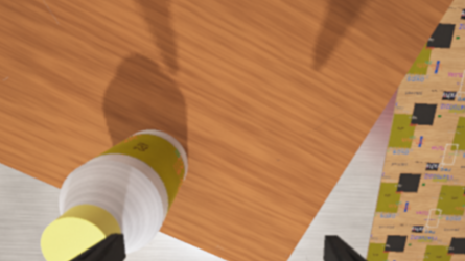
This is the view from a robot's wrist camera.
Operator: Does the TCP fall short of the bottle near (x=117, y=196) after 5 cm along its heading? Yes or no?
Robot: no
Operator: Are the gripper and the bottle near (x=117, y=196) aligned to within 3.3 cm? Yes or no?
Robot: no
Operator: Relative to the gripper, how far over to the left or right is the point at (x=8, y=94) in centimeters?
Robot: 18.0 cm to the left
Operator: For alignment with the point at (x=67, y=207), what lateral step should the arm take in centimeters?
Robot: 7.9 cm to the left
